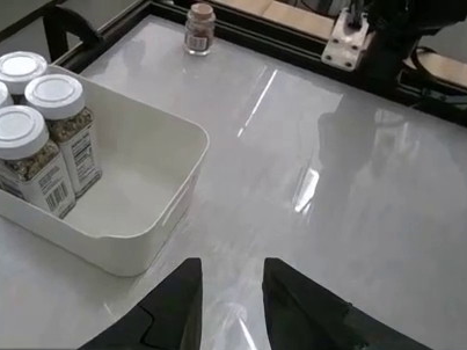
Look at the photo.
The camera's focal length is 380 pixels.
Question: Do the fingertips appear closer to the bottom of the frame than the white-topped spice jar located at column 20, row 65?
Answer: yes

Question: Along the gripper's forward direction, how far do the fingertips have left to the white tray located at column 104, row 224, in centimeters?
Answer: 23.1 cm

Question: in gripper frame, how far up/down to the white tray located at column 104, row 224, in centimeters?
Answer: down 7.6 cm

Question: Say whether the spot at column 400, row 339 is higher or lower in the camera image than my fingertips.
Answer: lower

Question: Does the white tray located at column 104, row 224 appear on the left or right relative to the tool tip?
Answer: left

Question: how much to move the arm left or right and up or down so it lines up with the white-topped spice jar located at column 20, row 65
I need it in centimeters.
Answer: left 15.9 cm / up 6.4 cm

